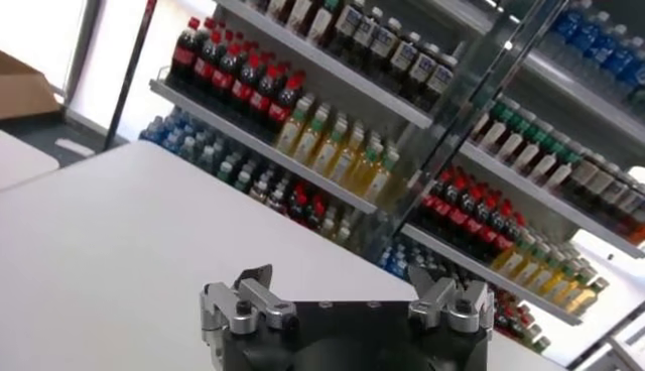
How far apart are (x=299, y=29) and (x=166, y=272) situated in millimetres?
914

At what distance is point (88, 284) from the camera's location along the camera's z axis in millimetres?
346

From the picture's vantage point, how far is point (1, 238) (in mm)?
338

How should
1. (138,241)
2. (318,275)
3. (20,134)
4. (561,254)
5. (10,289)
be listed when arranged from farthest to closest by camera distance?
(20,134), (561,254), (318,275), (138,241), (10,289)

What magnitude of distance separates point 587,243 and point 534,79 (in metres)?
0.91

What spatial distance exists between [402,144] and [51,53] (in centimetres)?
186.0

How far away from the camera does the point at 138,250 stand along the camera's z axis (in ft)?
1.37

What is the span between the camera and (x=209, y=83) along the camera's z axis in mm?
1110

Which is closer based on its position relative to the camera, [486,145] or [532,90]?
[486,145]

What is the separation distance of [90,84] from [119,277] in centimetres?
184.8

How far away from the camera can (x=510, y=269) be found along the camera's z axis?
4.219 ft

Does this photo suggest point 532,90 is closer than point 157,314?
No

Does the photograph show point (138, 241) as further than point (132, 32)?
No

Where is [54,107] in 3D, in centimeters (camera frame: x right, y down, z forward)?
(-140.1, -43.6, 172.2)

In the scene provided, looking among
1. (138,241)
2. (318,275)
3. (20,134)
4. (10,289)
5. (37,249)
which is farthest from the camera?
(20,134)

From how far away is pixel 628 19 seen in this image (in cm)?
121.4

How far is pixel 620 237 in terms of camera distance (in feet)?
3.98

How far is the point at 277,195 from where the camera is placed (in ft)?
4.04

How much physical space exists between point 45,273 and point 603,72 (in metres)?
1.53

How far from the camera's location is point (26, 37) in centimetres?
170.3

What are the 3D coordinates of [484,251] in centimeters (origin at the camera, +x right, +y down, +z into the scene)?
(62.4, 23.4, 127.9)

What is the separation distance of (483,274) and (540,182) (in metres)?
0.40

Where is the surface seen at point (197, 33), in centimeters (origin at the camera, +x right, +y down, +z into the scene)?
(-40.8, -50.8, 107.1)
